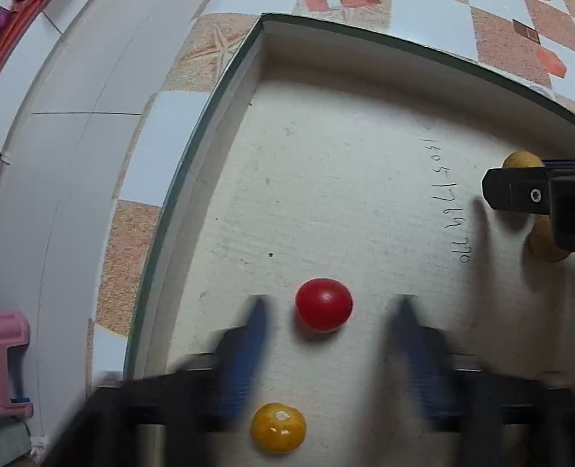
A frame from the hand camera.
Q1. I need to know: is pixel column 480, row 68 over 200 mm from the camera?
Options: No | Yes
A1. No

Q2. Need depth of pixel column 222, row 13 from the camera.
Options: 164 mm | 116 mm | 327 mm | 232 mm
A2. 164 mm

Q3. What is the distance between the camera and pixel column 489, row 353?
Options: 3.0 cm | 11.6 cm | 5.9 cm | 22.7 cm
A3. 11.6 cm

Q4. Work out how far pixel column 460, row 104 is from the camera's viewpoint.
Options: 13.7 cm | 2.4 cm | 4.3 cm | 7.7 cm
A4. 13.7 cm

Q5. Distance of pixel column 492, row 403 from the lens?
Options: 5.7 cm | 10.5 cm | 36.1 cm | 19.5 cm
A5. 5.7 cm

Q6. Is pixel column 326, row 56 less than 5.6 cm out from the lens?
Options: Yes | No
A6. No

